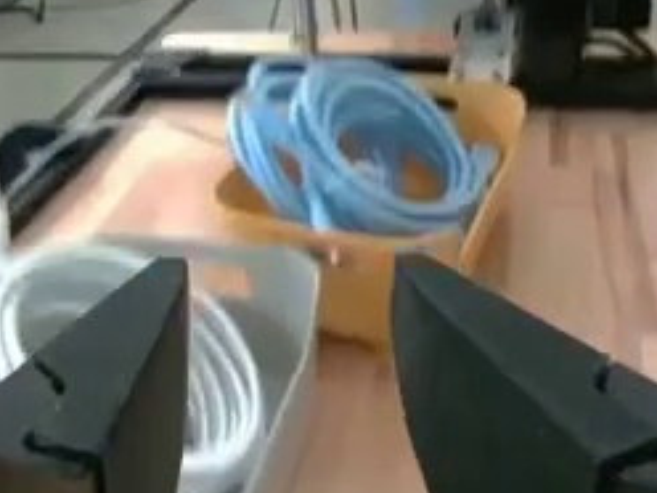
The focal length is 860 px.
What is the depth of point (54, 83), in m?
3.45
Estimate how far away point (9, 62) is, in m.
3.75
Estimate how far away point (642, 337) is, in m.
0.46
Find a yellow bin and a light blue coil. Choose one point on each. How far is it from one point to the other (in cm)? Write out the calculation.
Yellow bin: at (488, 115), depth ≈ 59.2 cm
Light blue coil: at (313, 104), depth ≈ 52.0 cm
Difference in the image plane ≈ 13.0 cm
Depth difference = 59.2 − 52.0 = 7.2 cm
Distance = √(difference in the image plane² + depth difference²) = √(13.0² + 7.2²) = 14.9 cm
